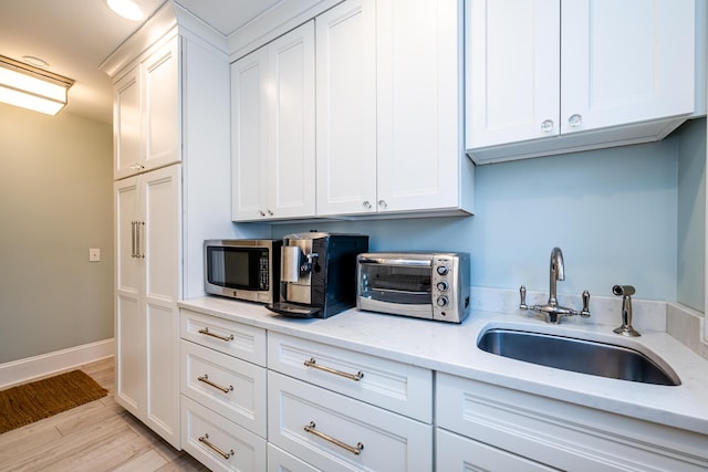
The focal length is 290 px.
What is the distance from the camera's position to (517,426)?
729 mm

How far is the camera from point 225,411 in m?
1.38

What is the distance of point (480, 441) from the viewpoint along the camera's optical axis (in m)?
0.77

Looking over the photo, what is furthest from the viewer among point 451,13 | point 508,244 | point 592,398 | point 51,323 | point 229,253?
point 51,323

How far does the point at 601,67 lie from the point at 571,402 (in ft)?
3.32

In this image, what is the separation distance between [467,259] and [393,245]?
0.46m

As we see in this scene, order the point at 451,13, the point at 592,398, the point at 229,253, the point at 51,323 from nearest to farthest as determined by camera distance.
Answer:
1. the point at 592,398
2. the point at 451,13
3. the point at 229,253
4. the point at 51,323

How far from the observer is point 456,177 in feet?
3.70

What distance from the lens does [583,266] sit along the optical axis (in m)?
1.18

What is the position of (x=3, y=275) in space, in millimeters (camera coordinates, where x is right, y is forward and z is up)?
(-2945, 2443, -335)

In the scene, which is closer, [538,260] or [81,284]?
[538,260]

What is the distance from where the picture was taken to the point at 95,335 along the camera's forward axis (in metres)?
2.94

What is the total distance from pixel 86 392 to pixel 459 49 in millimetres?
3410

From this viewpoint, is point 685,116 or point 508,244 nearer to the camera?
point 685,116

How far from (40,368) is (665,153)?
14.5 feet

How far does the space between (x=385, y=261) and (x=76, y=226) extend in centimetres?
326

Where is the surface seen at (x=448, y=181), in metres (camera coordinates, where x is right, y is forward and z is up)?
(0.37, 1.14, 0.21)

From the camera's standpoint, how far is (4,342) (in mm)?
2422

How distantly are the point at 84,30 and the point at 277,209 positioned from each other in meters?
1.55

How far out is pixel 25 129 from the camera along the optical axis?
255 centimetres

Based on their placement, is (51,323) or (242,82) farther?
(51,323)

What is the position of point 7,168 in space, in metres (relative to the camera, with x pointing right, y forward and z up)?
(-2.94, 2.46, 0.57)

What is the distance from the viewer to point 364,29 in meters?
1.32
